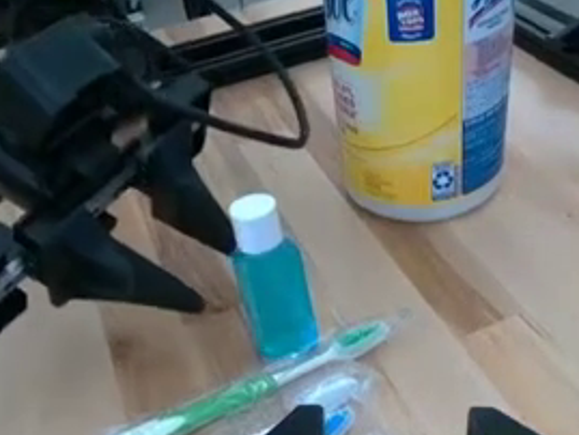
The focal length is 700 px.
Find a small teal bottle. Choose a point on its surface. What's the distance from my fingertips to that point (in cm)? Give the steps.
Where the fingertips would meet: pixel (397, 434), depth ≈ 10.9 cm
Small teal bottle: pixel (270, 265), depth ≈ 33.7 cm
Forward = object depth - fingertip depth = 33.7 - 10.9 = 22.8 cm
Right of the fingertips ≈ -3.9 cm
Down from the fingertips ≈ -4.2 cm
Total distance = √(forward² + right² + down²) = √(22.8² + (-3.9)² + (-4.2)²) = 23.5 cm
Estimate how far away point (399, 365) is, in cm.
36.6
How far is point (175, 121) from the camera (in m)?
0.373
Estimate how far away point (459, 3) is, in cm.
35.6
